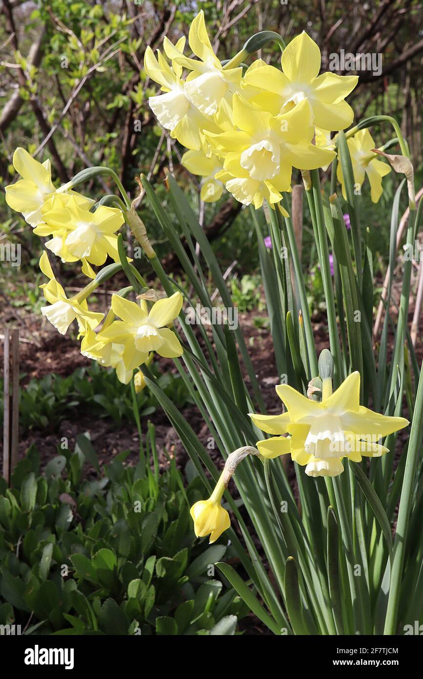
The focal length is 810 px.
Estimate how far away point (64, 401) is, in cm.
92.5
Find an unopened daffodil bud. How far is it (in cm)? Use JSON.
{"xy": [212, 506], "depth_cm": 41.5}
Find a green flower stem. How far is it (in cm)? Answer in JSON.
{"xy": [327, 278], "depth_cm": 45.3}
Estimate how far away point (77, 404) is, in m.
0.927
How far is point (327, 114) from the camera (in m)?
0.379
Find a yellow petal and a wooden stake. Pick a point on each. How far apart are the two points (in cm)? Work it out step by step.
Yellow petal: pixel (371, 423), depth ≈ 37.5 cm
Wooden stake: pixel (15, 400), depth ≈ 67.5 cm
Offset in the image plane ≈ 23.8 cm
Depth offset = 67.5 - 37.5 = 30.0 cm
Total distance = √(offset in the image plane² + depth offset²) = √(23.8² + 30.0²) = 38.3 cm
